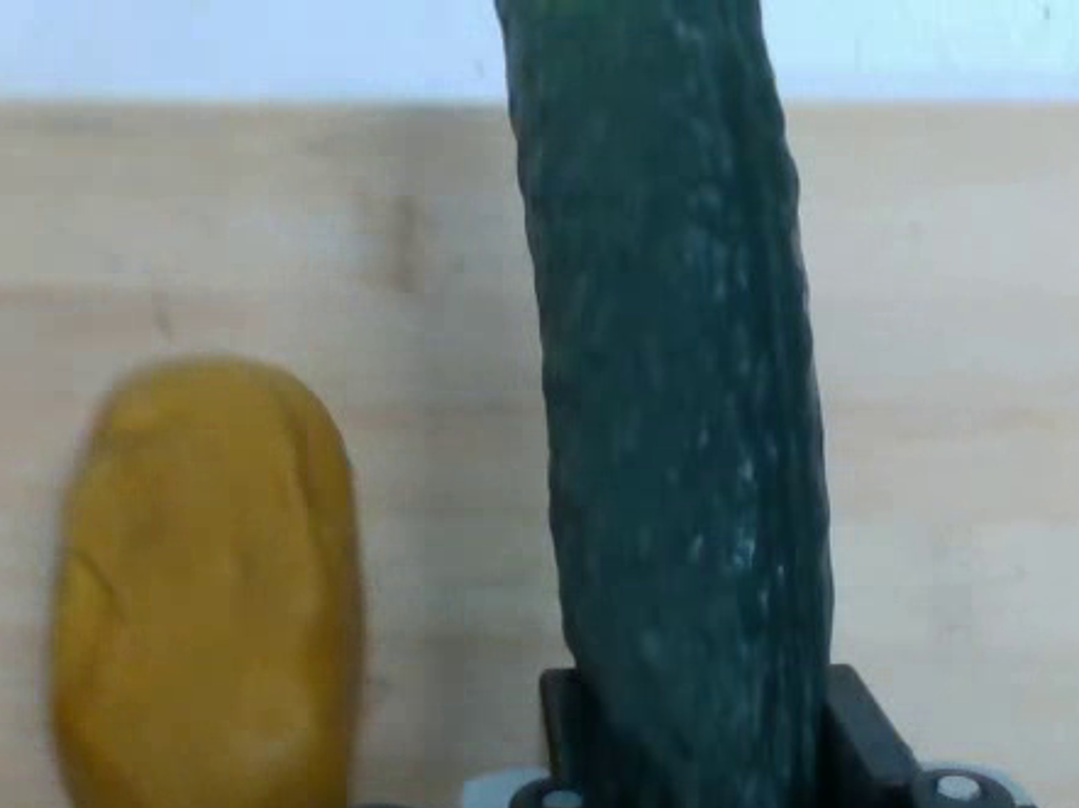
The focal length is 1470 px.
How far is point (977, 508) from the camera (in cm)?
28.6
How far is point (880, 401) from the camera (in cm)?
29.2
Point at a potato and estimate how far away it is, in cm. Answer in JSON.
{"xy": [201, 623], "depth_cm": 23.2}
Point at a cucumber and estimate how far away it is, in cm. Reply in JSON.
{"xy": [672, 489], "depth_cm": 16.8}
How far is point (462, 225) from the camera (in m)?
0.31
